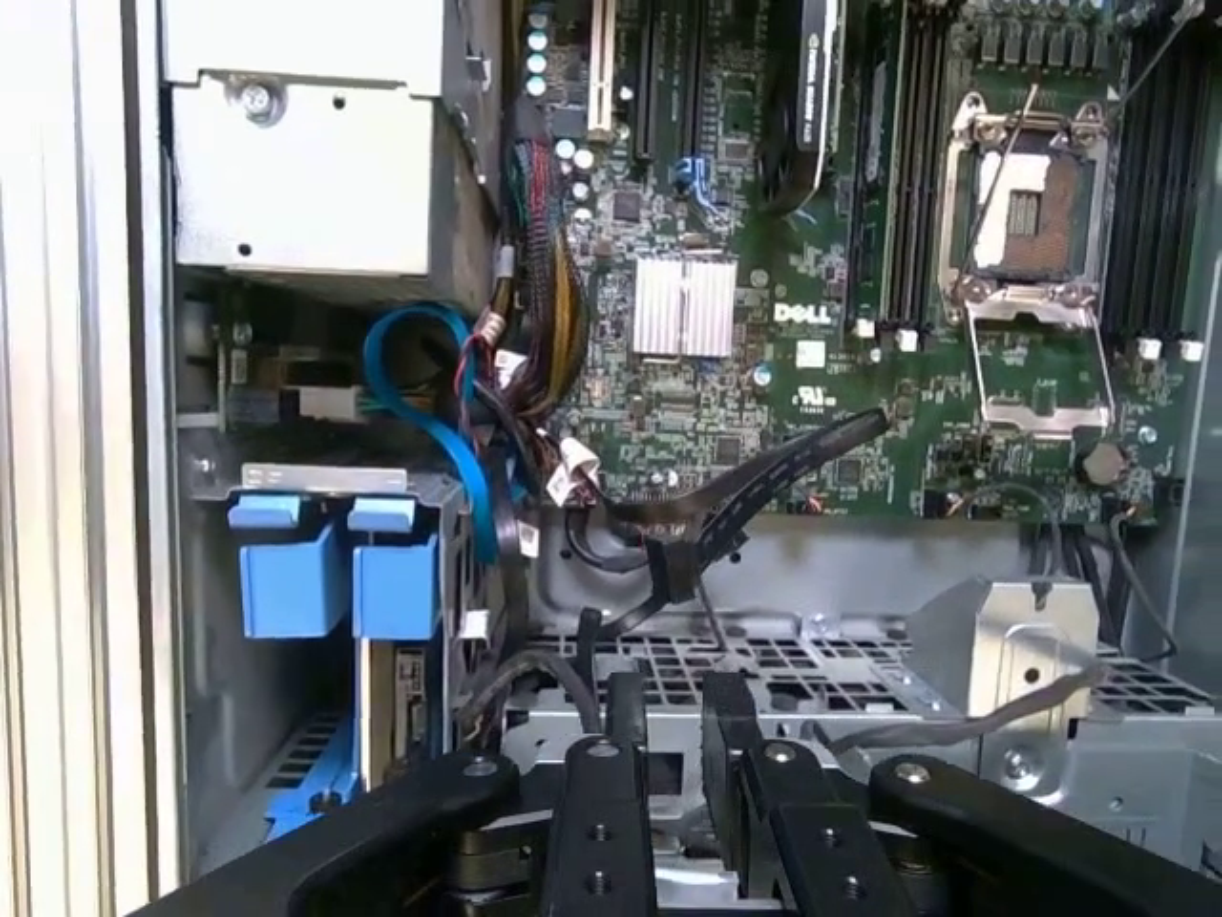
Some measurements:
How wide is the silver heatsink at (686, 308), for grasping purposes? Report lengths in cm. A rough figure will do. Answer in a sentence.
To grasp the silver heatsink at (686, 308), the gripper must open about 4 cm.
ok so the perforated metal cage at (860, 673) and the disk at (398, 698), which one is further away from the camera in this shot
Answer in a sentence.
Ranking the perforated metal cage at (860, 673) and the disk at (398, 698) by depth, the farther comes out as the perforated metal cage.
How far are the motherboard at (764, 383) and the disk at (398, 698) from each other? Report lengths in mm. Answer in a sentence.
In the real scene, the motherboard at (764, 383) and the disk at (398, 698) are separated by 204 mm, point to point.
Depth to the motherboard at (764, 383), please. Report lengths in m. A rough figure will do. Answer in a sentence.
Seen from the camera, the motherboard at (764, 383) lies at a depth of 0.34 m.
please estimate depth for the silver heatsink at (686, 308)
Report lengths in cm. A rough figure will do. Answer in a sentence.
The silver heatsink at (686, 308) has a depth from the camera of 33 cm.
